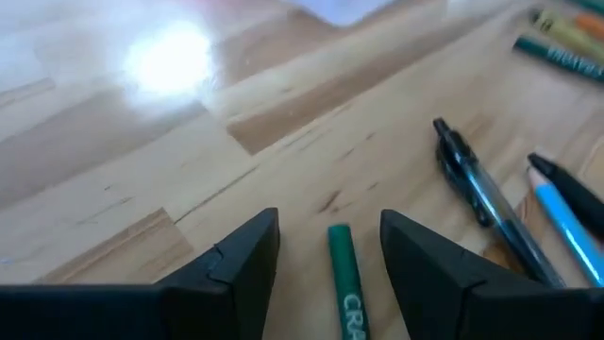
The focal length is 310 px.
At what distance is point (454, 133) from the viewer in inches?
4.93

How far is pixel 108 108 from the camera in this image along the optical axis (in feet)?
0.42

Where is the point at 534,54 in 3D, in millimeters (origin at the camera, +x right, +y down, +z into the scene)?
(129, -66, 169)

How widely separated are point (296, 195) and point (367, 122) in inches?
1.89

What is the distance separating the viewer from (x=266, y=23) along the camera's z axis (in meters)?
0.17

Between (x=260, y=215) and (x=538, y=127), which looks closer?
(x=260, y=215)

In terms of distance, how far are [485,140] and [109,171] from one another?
0.493 ft

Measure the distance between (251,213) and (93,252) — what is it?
0.05m

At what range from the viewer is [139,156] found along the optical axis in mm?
114

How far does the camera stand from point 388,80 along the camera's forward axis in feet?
0.49

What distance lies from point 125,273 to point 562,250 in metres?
0.14

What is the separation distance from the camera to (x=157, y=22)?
16.4cm

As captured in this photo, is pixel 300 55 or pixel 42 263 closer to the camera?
pixel 42 263

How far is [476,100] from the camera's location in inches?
5.67

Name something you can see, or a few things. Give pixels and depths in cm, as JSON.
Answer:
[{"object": "green crayon", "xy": [344, 278], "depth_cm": 9.2}, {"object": "black pen", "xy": [477, 189], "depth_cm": 11.1}, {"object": "blue pencil", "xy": [566, 222], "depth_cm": 10.7}]

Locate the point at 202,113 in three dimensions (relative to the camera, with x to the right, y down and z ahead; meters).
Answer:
(-0.043, -0.025, 0.128)

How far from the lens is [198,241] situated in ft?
0.32

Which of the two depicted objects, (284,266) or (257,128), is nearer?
(284,266)
